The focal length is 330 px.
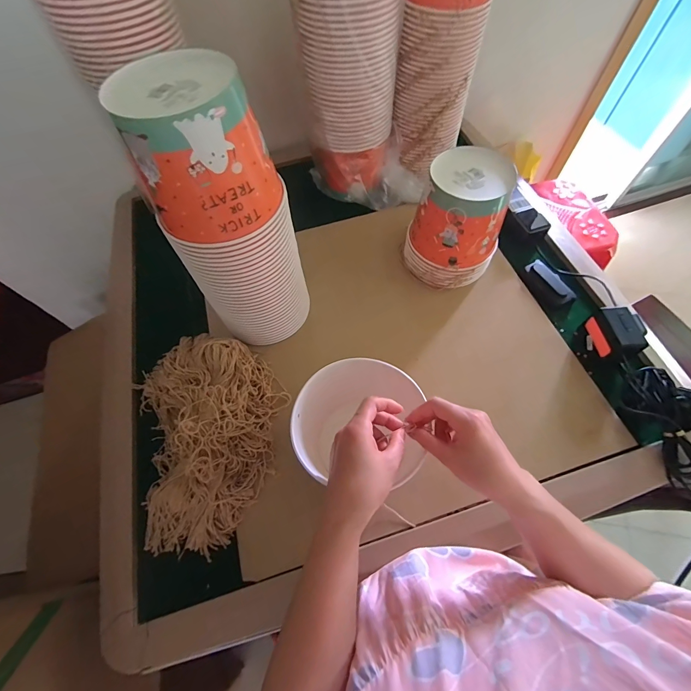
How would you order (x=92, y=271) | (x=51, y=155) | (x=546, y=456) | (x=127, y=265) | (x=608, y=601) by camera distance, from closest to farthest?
(x=608, y=601) → (x=546, y=456) → (x=127, y=265) → (x=51, y=155) → (x=92, y=271)

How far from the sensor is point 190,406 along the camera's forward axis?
493 millimetres

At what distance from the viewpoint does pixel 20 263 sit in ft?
3.117

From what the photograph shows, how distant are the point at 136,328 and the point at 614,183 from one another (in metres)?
2.283

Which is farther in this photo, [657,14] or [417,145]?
[657,14]

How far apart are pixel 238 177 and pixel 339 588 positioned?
1.343ft

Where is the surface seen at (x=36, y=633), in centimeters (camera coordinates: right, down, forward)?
(-39.7, 37.0, 42.7)

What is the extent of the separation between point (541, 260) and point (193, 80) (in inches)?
24.47

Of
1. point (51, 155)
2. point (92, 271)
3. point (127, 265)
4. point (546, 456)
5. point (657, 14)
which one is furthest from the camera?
point (657, 14)

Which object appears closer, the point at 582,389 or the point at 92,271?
the point at 582,389

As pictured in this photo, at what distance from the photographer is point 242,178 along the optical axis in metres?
0.350

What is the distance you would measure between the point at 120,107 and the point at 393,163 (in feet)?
1.852

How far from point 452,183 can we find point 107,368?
64.5 centimetres

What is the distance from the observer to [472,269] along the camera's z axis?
23.26 inches

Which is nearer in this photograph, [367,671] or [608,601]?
[367,671]

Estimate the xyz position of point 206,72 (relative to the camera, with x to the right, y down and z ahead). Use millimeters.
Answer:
(-138, -271, 329)

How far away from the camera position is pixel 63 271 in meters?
1.053

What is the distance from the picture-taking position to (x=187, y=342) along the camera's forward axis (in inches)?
21.87

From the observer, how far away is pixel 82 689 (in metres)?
0.462

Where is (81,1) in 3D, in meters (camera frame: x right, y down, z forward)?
(-0.315, -0.409, 0.393)

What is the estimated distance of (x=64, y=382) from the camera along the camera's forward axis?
84.9 cm

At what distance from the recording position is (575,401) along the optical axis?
1.774ft

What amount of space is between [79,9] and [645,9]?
135.2 cm
